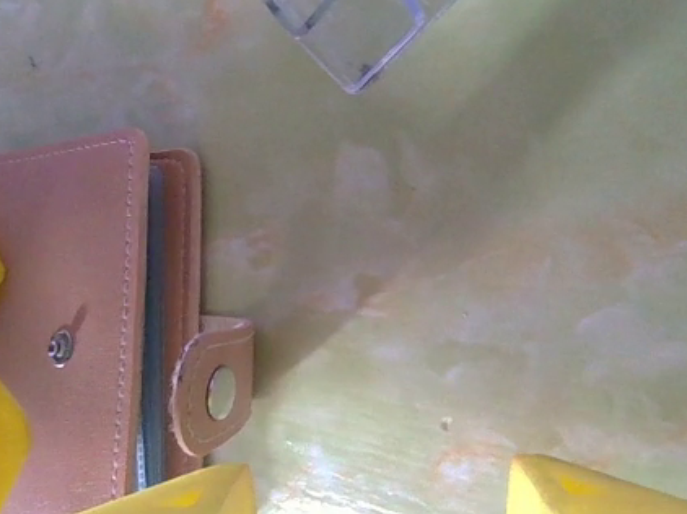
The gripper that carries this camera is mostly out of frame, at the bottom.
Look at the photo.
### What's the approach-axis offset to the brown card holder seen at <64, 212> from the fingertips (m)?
Approximately 0.079m.

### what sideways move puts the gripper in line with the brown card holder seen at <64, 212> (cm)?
Roughly 7.9cm to the left.

